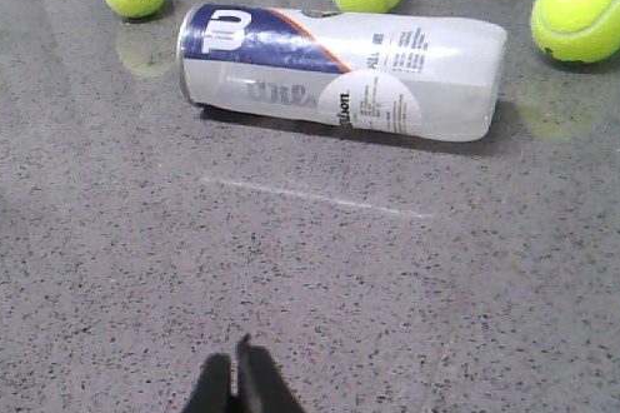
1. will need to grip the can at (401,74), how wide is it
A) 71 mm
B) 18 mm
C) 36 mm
A)
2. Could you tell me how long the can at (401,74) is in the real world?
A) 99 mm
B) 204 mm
B)
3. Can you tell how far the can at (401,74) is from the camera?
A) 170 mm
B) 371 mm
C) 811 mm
B)
